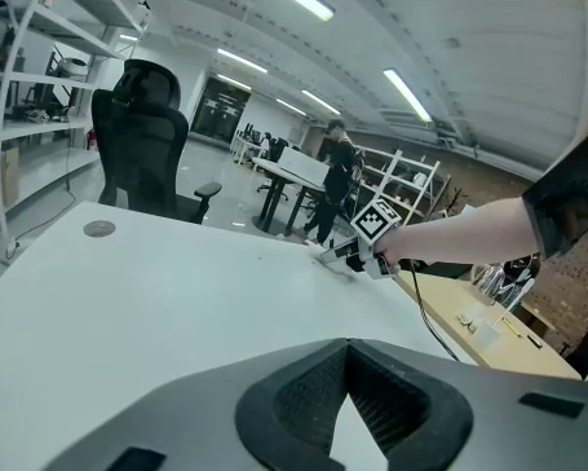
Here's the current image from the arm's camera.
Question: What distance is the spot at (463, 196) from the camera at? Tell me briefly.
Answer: 2.68 meters.

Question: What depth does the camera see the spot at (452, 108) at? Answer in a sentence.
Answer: The depth is 2.08 meters.

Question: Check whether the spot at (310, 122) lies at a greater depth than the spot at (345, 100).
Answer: yes

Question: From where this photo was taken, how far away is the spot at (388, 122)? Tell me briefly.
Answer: Approximately 3.64 meters.

